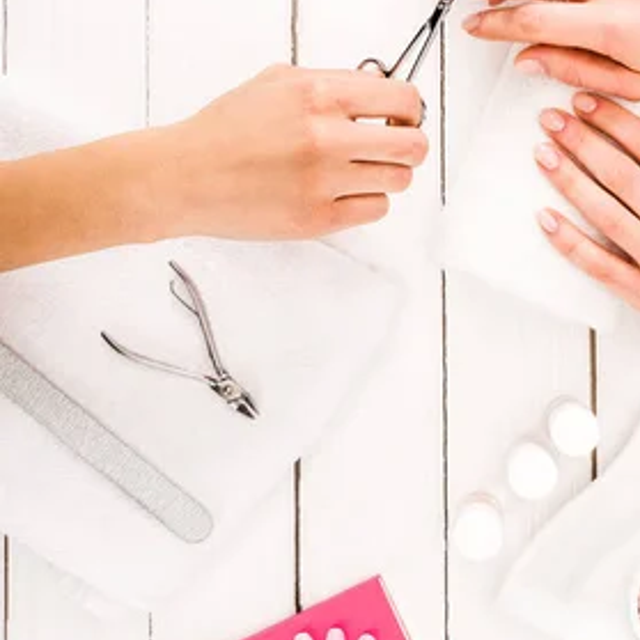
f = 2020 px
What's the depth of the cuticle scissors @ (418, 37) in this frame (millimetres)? Around 1138 millimetres.
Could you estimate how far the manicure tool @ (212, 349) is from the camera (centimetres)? Around 114.1 centimetres.
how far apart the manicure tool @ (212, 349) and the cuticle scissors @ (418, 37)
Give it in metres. Around 0.211 metres.
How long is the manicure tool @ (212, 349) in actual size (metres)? Around 0.099 metres.
